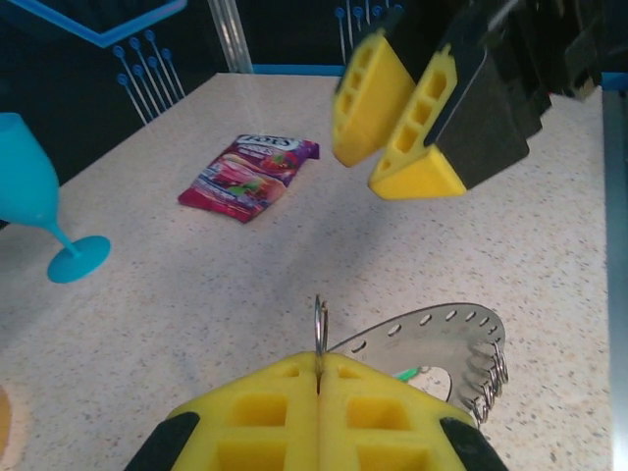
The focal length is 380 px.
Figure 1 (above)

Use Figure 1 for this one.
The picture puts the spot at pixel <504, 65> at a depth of 14.4 cm.
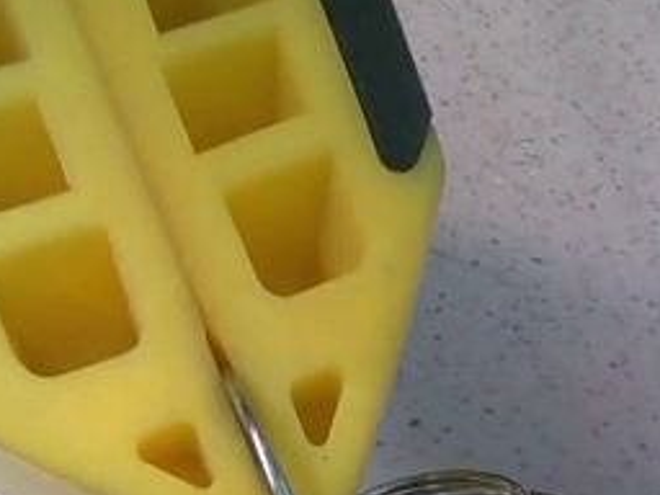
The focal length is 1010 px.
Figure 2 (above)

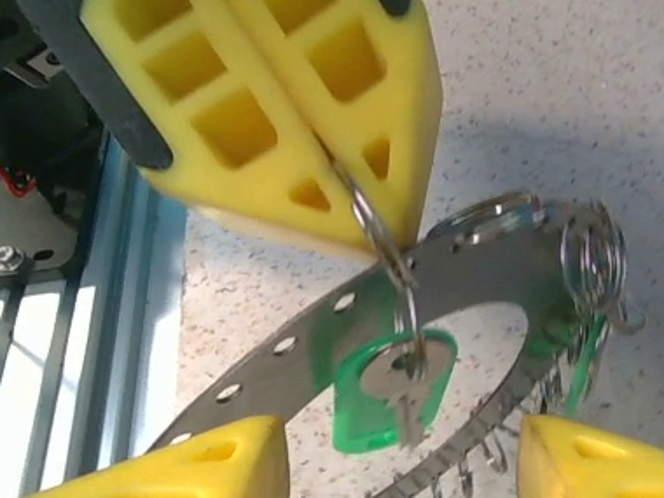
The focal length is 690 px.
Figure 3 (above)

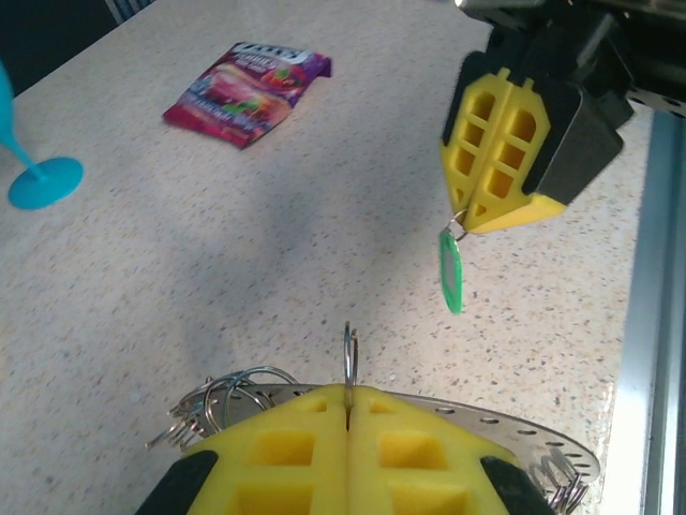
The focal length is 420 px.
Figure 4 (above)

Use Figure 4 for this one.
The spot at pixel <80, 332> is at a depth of 31.5 cm.
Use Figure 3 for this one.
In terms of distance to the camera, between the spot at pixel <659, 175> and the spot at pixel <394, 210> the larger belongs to the spot at pixel <659, 175>.
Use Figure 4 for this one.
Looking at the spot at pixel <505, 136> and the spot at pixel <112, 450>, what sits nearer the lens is the spot at pixel <505, 136>.
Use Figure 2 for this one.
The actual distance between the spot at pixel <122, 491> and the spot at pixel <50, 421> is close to 0.8 cm.
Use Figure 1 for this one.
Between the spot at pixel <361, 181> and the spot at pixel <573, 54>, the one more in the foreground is the spot at pixel <573, 54>.
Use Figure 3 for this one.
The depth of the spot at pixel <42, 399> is 33.2 cm.
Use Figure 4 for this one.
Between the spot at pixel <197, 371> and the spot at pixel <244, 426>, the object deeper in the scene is the spot at pixel <197, 371>.
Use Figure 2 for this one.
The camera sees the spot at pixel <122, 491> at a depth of 8.0 cm.
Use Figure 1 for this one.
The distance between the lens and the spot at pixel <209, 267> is 40.6 cm.
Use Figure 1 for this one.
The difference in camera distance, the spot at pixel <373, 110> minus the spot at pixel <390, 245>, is -18.9 cm.
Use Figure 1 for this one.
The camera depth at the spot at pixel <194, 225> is 46.2 cm.
